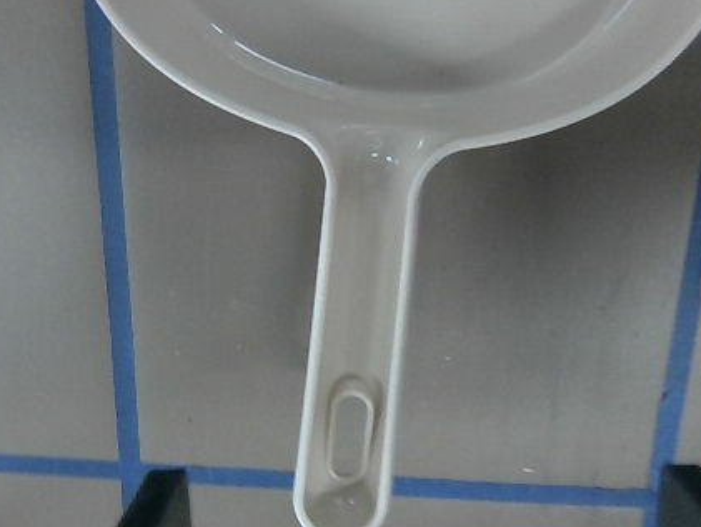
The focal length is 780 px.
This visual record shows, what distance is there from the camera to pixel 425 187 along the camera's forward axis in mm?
308

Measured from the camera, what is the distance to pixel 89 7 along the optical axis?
299 mm

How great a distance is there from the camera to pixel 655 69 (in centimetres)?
23.2

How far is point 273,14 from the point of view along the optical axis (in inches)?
11.47

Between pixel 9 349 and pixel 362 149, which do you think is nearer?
pixel 362 149

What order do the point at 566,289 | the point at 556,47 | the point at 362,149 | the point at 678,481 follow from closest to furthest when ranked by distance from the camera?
1. the point at 678,481
2. the point at 362,149
3. the point at 556,47
4. the point at 566,289

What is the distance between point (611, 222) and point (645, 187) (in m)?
0.018

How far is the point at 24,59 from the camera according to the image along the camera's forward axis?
306 millimetres

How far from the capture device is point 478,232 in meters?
0.311

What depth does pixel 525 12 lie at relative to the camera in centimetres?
28.4

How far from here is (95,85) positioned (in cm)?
30.7

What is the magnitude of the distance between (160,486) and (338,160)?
0.442ft

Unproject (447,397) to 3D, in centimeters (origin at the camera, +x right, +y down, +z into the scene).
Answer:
(4.1, 5.7, 33.1)

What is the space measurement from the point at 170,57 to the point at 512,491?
0.228m

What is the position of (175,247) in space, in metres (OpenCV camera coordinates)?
(-0.072, -0.006, 0.322)

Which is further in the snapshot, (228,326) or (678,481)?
(228,326)

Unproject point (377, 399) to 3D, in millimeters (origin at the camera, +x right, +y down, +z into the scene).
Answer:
(9, 44, 250)

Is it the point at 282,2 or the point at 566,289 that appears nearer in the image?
the point at 282,2

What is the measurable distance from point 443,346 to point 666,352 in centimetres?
9.2

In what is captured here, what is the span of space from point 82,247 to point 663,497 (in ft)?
0.838

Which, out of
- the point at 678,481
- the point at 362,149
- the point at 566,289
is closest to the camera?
the point at 678,481

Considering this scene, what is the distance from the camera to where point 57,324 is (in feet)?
1.100

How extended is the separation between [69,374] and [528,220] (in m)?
0.207
